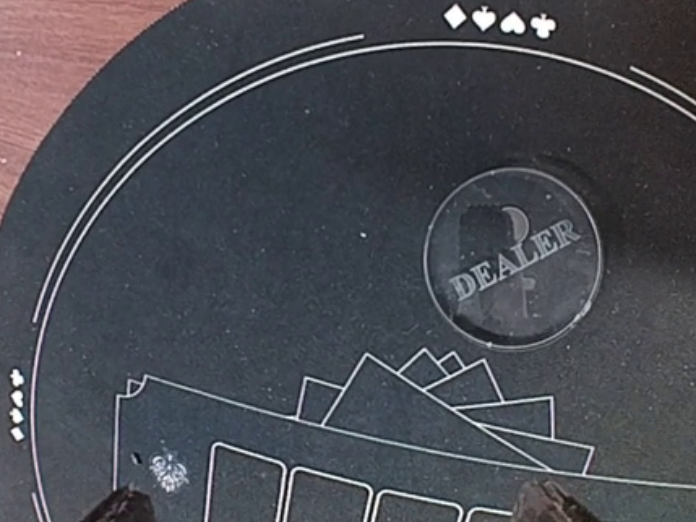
Point 432,261 is at a depth of 19cm.
The estimated depth of point 591,145 from the camera is 18cm.
Between point 262,506 and point 578,154, the object deeper in the scene is point 262,506.
The distance from the camera to point 214,253 comes out to 21cm.
From the viewpoint of this photo, point 560,391 is 18cm away.
